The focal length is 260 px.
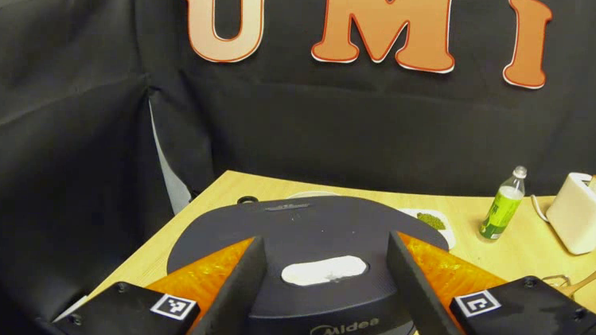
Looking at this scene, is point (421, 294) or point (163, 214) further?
point (163, 214)

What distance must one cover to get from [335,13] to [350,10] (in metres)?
0.04

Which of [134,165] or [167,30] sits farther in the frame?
[134,165]

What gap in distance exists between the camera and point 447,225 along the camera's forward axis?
523 mm

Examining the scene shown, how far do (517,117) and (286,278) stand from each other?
0.75m

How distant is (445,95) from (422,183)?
12.03 inches

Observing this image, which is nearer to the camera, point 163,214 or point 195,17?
point 195,17

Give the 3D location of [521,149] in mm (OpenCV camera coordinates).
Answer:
(665, -30, 543)

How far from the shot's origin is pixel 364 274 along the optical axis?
5.33 inches

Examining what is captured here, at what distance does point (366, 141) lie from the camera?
0.67m

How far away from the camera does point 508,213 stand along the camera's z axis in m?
0.40

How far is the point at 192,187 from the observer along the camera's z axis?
1.13 metres

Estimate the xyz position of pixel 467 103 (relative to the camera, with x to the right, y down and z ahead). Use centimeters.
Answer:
(44.0, -17.8, 53.4)

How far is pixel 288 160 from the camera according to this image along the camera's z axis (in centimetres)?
80.2

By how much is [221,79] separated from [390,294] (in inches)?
30.61

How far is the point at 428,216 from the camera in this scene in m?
0.57

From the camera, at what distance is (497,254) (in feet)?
1.33
